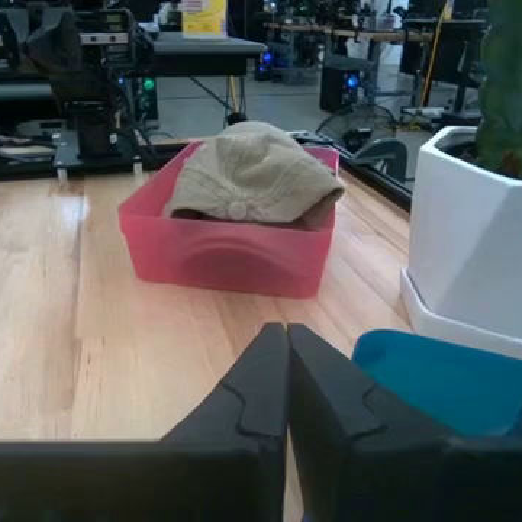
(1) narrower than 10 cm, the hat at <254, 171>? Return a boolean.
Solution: false
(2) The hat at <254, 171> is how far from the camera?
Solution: about 0.42 m
